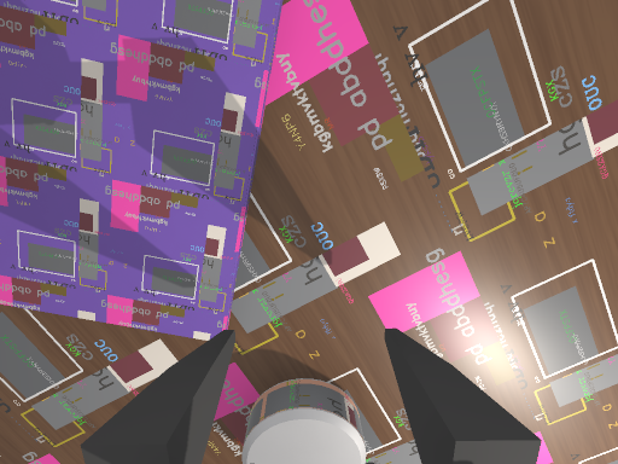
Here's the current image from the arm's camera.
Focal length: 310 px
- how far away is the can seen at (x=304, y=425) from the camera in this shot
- It's 7.9 inches away.
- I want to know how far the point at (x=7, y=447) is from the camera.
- Maybe 9.8 inches.
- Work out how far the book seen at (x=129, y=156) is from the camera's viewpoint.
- Looks like 7.0 inches.
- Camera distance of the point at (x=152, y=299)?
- The camera is 8.0 inches from the point at (x=152, y=299).
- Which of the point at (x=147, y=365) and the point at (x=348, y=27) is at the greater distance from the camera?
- I think the point at (x=147, y=365).
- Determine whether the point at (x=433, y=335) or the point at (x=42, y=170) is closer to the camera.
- The point at (x=42, y=170) is the nearer one.
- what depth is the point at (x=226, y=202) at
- It's roughly 7.3 inches from the lens.
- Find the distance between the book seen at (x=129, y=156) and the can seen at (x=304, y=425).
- About 7.7 inches, straight-line.
